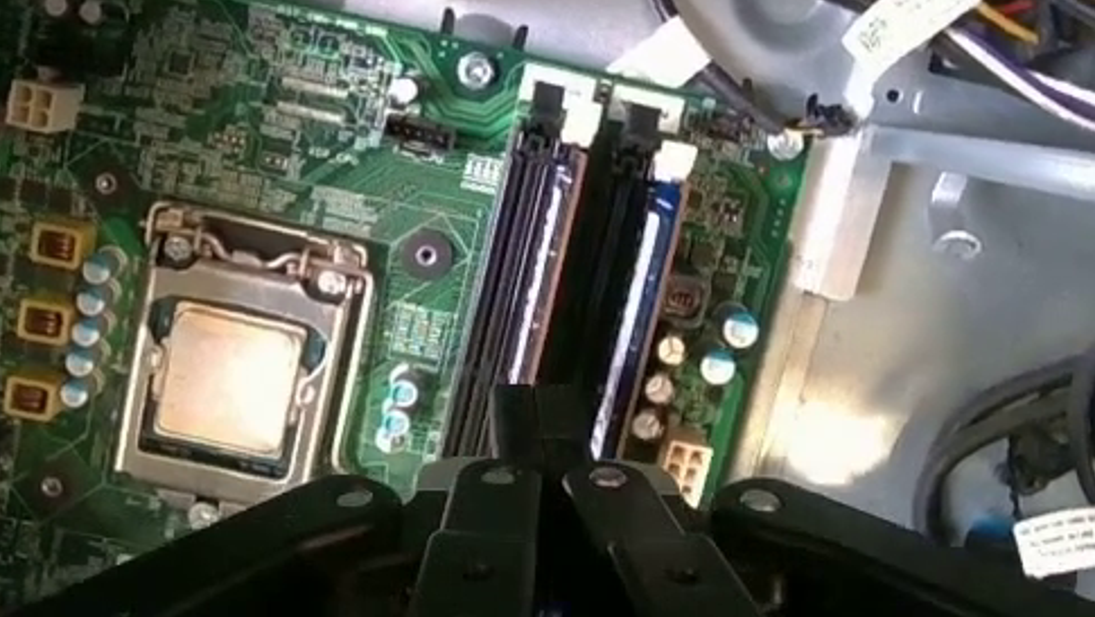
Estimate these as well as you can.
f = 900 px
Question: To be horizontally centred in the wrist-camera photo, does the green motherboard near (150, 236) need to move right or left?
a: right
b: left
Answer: a: right

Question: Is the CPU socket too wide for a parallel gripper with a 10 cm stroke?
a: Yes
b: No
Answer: b: No

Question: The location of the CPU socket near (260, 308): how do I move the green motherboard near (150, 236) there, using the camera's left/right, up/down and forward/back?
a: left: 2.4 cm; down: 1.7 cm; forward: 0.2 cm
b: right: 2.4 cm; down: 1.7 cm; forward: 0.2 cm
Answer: b: right: 2.4 cm; down: 1.7 cm; forward: 0.2 cm

